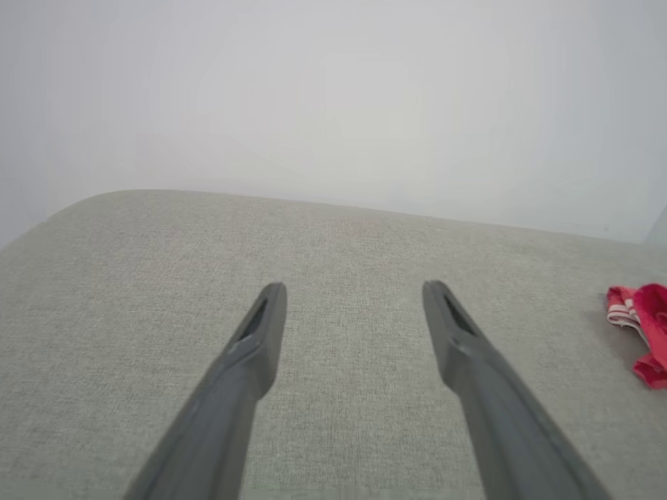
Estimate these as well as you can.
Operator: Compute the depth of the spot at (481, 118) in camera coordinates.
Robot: 56.6 centimeters
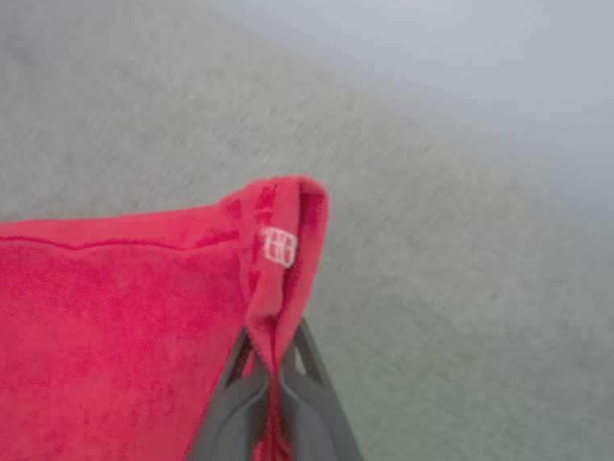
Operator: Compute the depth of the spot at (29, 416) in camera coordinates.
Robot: 13.2 centimeters
